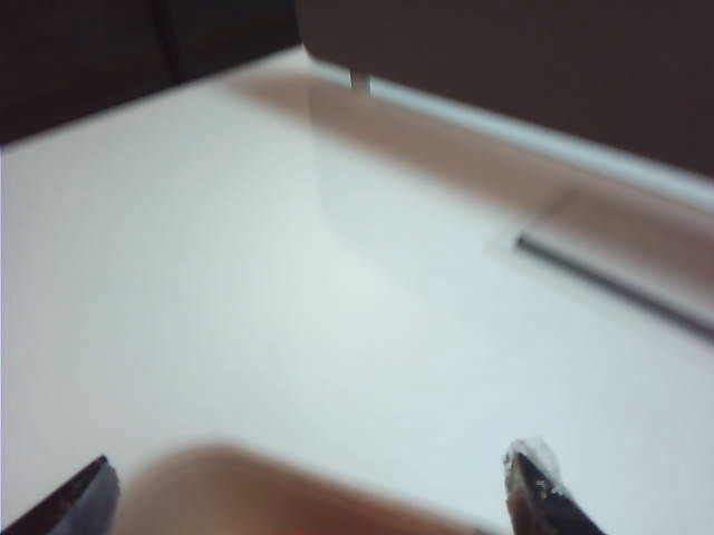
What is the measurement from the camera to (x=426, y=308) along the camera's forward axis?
339mm

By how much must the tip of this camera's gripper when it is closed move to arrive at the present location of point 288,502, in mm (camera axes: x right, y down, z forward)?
(-23, 63, 120)

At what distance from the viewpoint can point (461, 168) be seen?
0.480 metres

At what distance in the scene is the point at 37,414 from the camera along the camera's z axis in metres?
0.294

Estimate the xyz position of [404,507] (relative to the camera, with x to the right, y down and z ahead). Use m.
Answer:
(0.016, 0.092, 0.194)

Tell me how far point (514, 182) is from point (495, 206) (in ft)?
0.148

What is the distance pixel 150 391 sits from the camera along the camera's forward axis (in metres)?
0.301

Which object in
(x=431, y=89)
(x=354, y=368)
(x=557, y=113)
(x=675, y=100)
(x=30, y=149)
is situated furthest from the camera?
(x=30, y=149)

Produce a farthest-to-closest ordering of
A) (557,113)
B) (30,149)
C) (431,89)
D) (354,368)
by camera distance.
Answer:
(30,149) → (431,89) → (557,113) → (354,368)

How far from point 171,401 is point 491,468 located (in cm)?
18.1

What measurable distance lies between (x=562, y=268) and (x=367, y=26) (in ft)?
1.164

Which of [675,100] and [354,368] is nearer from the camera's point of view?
[354,368]

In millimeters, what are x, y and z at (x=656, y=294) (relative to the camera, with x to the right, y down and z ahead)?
(192, 19, 334)

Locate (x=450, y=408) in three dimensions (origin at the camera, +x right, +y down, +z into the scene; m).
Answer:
(0.048, 0.079, 0.279)

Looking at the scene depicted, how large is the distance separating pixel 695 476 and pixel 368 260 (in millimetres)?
234

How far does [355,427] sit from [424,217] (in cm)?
20.2

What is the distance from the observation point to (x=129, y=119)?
630 millimetres

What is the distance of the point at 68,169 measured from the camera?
53.0cm

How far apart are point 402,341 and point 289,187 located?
0.217 meters

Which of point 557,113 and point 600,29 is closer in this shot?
point 600,29

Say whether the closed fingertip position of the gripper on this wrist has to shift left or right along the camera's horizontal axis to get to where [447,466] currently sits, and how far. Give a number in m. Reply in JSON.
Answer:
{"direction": "right", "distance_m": 0.051}

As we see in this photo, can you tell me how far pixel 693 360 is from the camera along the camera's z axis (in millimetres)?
293

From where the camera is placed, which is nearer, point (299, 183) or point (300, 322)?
point (300, 322)

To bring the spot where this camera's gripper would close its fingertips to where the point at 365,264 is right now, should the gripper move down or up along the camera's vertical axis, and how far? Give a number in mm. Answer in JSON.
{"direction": "up", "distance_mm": 38}

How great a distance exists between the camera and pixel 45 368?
0.320 m

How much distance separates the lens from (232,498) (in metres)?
0.226

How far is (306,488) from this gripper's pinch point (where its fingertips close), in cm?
12.5
